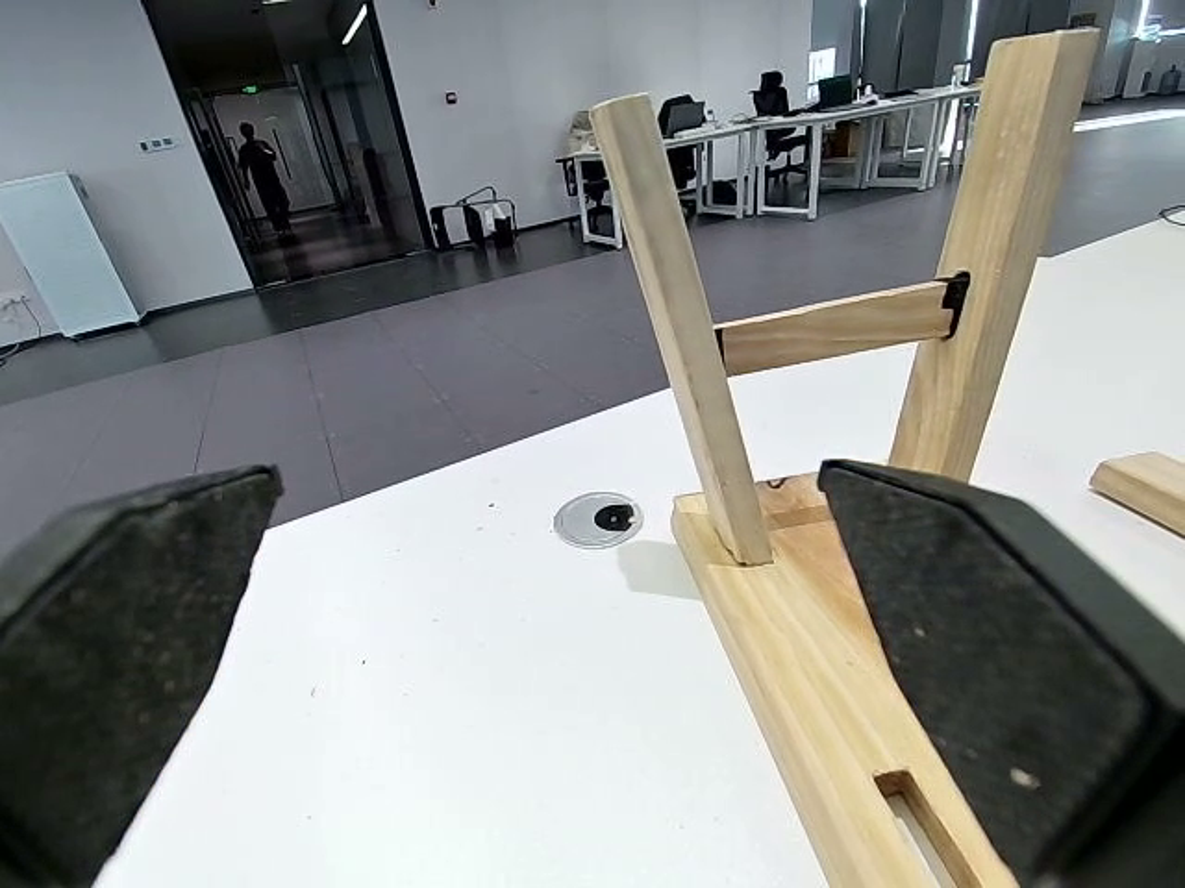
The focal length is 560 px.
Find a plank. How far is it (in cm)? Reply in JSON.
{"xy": [623, 121], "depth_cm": 21.0}
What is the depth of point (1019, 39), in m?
0.213
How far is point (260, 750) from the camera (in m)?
0.270
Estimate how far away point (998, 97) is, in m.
0.226
